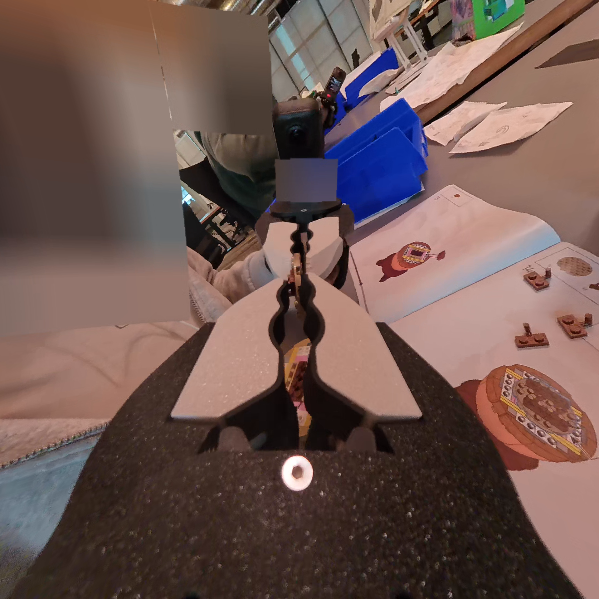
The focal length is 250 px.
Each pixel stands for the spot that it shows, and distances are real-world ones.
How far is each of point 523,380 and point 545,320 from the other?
50 millimetres

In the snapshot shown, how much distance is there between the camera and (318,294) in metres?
0.110

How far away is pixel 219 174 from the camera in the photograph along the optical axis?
1.005 m

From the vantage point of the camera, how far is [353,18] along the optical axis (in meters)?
4.936

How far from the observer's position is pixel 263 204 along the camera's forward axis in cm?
103.3

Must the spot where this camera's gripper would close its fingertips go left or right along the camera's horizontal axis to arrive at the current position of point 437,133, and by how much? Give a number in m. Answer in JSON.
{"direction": "right", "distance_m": 0.273}

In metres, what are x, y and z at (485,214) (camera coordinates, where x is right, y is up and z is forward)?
(0.207, 0.094, 0.279)

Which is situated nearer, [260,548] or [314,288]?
[260,548]

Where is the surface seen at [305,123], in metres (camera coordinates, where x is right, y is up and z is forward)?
(0.005, 0.150, 0.215)

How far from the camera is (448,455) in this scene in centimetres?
5.6

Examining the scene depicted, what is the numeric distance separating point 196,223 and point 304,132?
107.79 inches

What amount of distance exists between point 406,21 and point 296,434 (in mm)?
1170

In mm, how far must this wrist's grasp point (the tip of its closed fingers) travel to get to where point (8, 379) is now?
203

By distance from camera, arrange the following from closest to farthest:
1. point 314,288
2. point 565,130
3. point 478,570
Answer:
1. point 478,570
2. point 314,288
3. point 565,130

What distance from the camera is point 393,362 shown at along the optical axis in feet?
0.256

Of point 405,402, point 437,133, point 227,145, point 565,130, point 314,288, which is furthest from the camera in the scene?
point 227,145

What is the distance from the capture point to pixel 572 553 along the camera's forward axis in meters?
0.112

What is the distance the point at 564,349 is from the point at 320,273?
16.3 cm

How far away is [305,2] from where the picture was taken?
4859 mm

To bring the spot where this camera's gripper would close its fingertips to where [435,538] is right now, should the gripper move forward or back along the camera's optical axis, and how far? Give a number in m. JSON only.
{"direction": "back", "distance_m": 0.102}

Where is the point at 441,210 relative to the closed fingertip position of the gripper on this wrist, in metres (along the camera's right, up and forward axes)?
(0.192, 0.109, 0.193)

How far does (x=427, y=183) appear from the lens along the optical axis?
15.98 inches

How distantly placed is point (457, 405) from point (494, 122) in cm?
50.7

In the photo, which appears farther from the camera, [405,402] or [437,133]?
[437,133]

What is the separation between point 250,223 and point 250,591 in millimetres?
1139

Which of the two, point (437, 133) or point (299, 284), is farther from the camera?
point (437, 133)

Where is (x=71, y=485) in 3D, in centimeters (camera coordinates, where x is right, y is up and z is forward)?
(-14.6, -11.9, 16.0)
